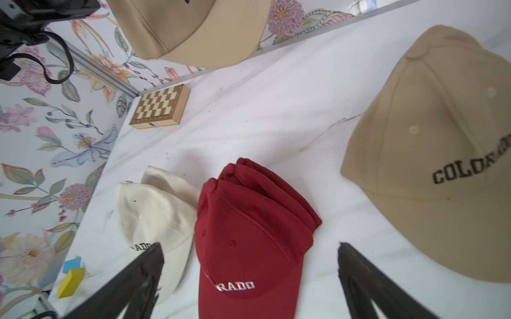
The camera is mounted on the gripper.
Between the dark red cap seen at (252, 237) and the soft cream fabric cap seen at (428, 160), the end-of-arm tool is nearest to the dark red cap.
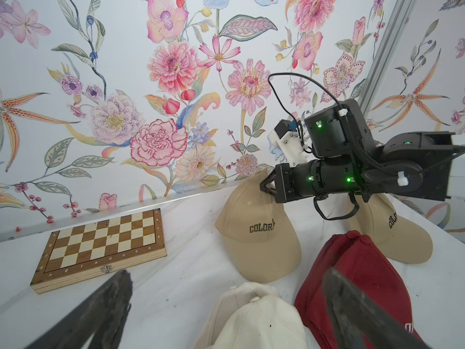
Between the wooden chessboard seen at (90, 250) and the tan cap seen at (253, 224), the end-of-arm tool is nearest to the tan cap.
